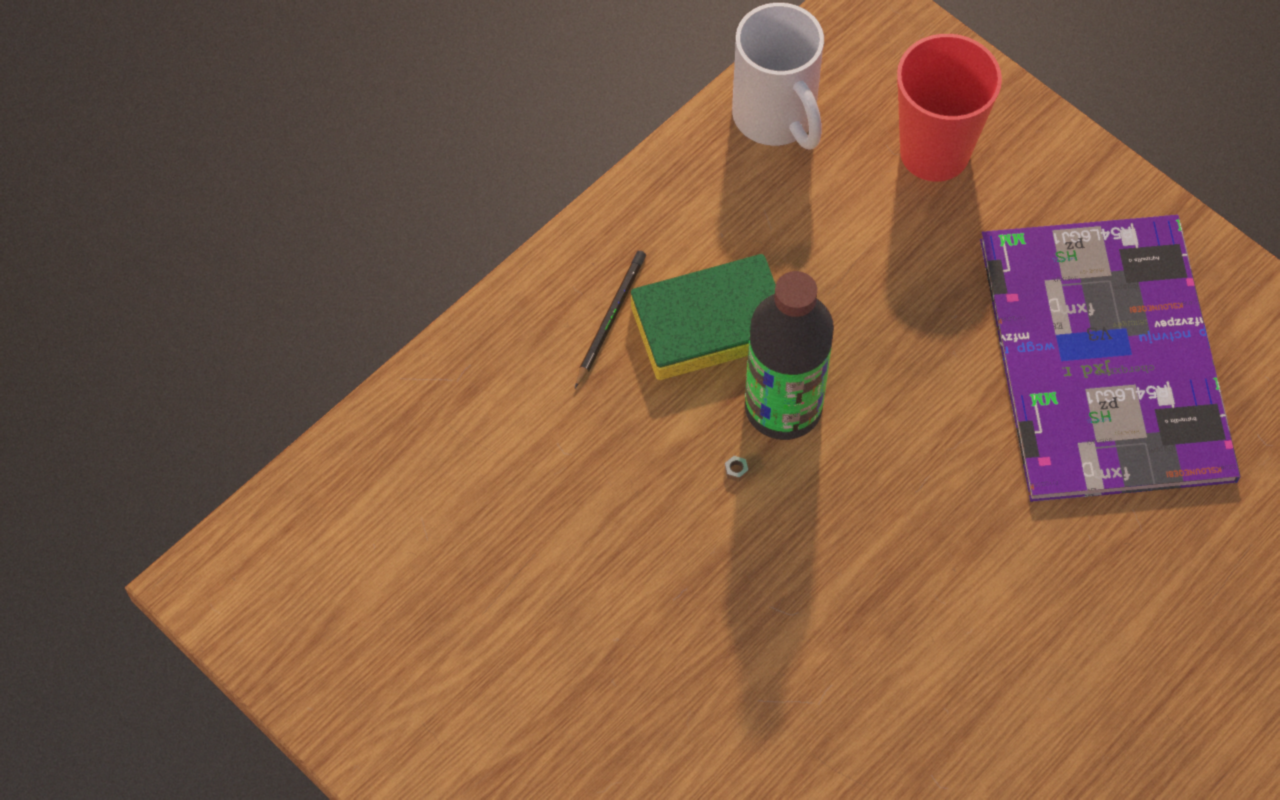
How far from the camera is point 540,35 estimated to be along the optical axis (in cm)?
277.1

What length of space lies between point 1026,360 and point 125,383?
112.1 centimetres

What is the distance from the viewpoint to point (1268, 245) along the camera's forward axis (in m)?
2.636

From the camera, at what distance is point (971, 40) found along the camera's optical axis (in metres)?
1.863

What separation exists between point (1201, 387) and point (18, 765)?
124.1 cm

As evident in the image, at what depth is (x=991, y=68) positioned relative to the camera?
6.099ft

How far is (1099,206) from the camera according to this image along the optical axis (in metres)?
1.918

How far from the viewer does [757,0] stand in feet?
9.164

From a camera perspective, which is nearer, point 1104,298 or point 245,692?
point 245,692

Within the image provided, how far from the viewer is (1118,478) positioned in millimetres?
1793

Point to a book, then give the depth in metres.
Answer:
(1107,359), 1.840 metres

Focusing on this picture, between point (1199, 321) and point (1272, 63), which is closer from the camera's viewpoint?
point (1199, 321)

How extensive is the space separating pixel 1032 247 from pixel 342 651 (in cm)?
63.0

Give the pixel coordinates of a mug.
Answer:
(778, 94)

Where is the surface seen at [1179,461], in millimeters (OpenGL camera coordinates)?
(410, -47, -1799)

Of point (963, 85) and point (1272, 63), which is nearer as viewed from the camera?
point (963, 85)

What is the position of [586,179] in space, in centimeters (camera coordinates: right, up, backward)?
(-6.1, 25.0, -268.0)

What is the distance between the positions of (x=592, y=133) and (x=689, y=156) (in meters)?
0.779

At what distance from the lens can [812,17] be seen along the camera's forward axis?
1.882 metres
